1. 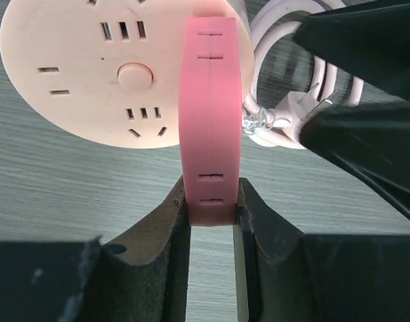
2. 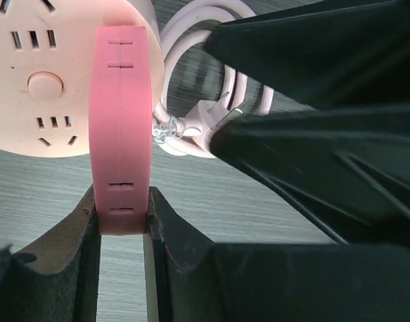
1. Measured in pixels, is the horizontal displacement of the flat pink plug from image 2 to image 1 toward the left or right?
right
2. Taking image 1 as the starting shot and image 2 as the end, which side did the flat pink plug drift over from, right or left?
right
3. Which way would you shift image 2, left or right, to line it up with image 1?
right
